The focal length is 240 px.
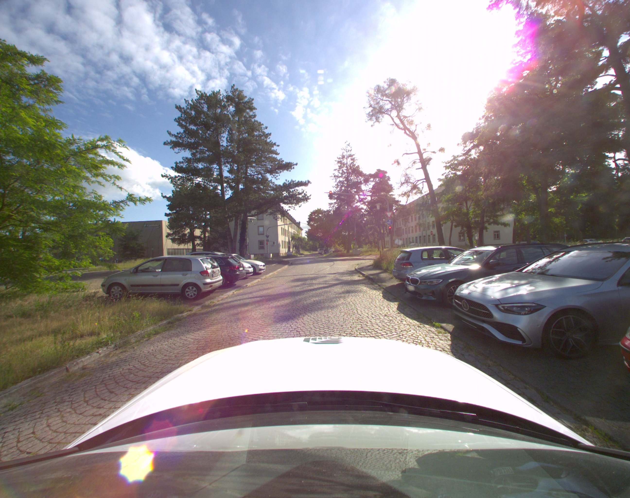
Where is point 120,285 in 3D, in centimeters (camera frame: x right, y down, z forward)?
(-668, 125, 792)

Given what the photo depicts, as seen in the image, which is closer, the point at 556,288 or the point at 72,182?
the point at 556,288

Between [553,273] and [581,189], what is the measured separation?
6.75 metres

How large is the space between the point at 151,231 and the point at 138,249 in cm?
1432

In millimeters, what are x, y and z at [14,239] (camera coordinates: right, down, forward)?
(-8686, -218, 6709)

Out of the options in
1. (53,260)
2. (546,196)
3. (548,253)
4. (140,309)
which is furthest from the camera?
(546,196)

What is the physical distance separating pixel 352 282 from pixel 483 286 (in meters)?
6.81

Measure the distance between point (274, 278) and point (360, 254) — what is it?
33.0 m

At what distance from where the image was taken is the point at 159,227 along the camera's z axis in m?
57.7

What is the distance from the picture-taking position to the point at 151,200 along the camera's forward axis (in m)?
10.5

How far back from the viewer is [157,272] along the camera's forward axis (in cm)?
793

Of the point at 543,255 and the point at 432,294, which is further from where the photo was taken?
the point at 432,294

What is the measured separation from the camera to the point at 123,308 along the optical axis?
5.41 meters

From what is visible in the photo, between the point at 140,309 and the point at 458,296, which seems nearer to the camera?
the point at 458,296

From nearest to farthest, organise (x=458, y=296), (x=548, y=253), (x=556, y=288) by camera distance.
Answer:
(x=556, y=288)
(x=458, y=296)
(x=548, y=253)

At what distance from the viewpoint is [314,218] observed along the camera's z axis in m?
67.3

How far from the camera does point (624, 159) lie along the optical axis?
7858 millimetres

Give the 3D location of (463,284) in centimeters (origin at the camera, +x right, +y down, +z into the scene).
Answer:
(277, 71, 453)

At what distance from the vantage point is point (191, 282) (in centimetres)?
790

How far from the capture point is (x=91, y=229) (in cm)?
772

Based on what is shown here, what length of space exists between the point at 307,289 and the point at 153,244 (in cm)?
6334

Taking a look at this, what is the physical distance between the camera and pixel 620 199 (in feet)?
29.7

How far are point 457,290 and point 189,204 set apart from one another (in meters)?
24.4
